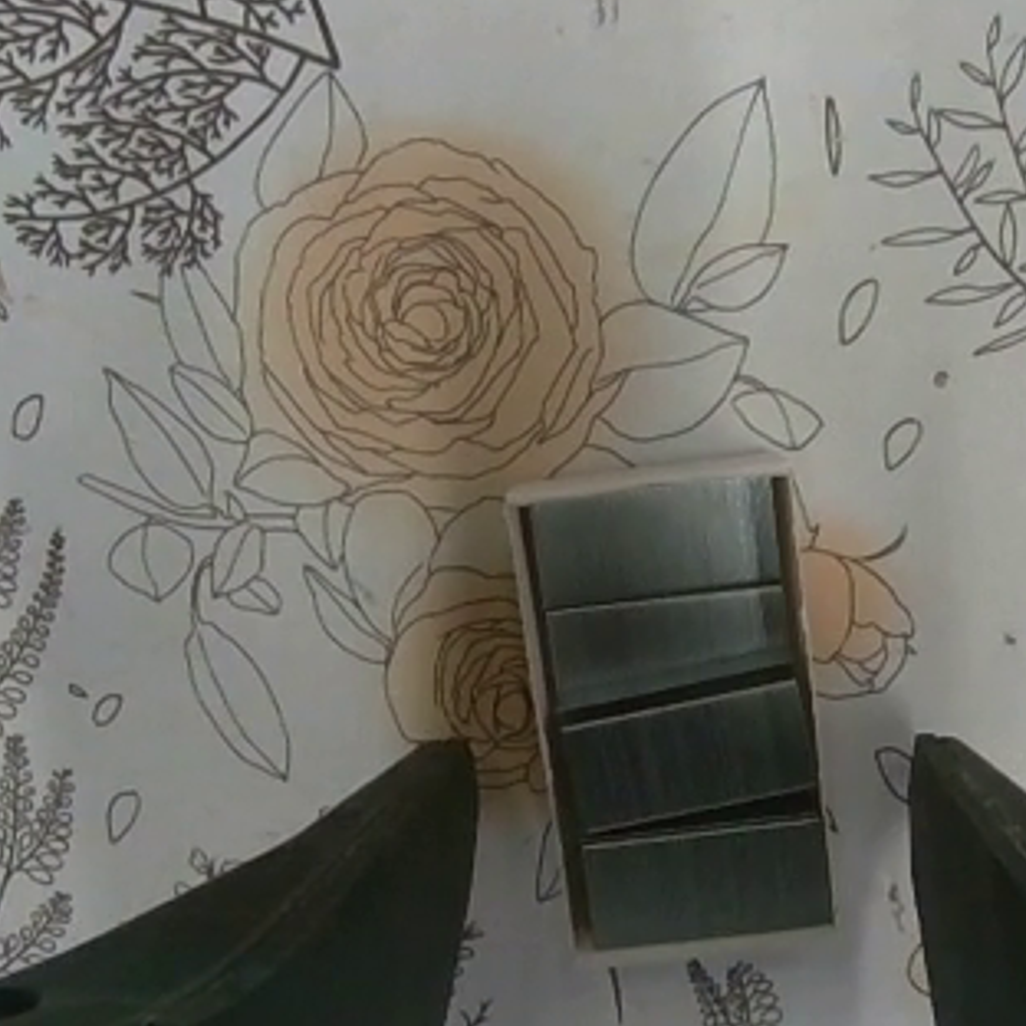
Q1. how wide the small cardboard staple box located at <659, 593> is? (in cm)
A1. around 3 centimeters

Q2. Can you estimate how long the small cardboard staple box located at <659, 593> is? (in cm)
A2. around 5 centimeters

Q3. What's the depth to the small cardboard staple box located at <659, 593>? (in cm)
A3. around 14 centimeters

